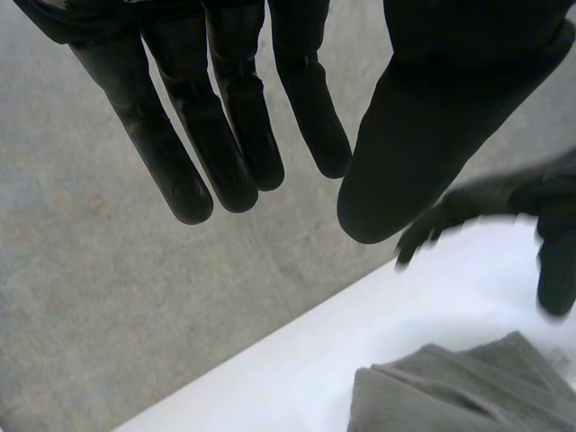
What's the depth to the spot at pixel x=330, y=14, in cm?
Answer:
78.8
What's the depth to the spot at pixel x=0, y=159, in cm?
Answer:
60.7
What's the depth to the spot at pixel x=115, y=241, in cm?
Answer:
67.3
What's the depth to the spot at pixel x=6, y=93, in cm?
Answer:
60.4
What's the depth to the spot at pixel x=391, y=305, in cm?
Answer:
70.2
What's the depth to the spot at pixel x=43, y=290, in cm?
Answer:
64.0
